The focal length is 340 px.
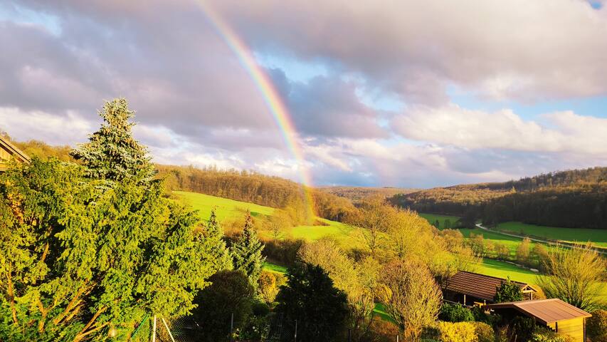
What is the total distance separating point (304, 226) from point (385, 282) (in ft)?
133

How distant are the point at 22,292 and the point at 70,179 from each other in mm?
3603

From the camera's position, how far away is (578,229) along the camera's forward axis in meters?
72.0

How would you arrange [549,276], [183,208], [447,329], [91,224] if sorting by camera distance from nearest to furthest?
[91,224] → [183,208] → [447,329] → [549,276]

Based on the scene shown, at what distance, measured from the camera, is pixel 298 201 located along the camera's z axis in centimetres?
7175

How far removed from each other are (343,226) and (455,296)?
1942 centimetres

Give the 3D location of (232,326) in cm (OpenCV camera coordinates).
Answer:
(-292, 639, 1411)

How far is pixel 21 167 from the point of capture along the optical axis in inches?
388

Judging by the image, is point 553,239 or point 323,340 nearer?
point 323,340

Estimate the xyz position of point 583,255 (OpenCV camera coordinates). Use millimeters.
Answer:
(24132, 7276, 29625)

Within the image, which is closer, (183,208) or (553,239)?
(183,208)

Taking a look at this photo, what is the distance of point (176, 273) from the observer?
10602 millimetres

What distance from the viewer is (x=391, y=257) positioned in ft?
118

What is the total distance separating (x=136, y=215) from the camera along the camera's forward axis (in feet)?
32.7

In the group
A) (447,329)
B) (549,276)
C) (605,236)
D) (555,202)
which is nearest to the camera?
(447,329)

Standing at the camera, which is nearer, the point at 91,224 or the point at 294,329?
the point at 91,224

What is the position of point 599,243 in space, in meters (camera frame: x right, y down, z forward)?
(53.05, 12.94, 61.53)

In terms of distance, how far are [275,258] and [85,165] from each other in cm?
3241

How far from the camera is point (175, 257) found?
1041 cm

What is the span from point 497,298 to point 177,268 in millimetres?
24413

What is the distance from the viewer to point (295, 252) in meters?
43.6

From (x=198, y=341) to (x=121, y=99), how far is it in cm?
1217

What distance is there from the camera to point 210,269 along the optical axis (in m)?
11.7
